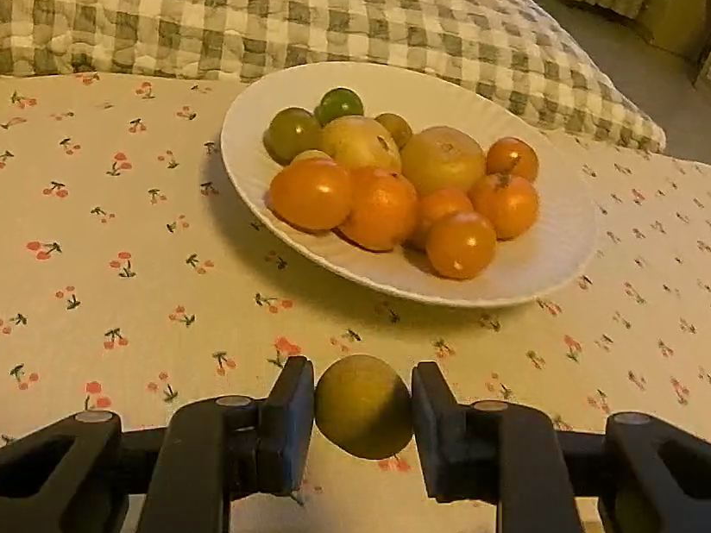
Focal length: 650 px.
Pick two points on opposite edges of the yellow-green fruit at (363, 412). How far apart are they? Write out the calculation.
Actual span ≈ 2.4 cm
Edges: (358, 354), (367, 458)
Span in the image = √((367 - 358)² + (458 - 354)²) = 104 px
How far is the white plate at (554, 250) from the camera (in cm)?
34.1
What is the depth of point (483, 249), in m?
0.293
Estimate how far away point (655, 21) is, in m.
2.198
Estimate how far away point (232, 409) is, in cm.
10.4
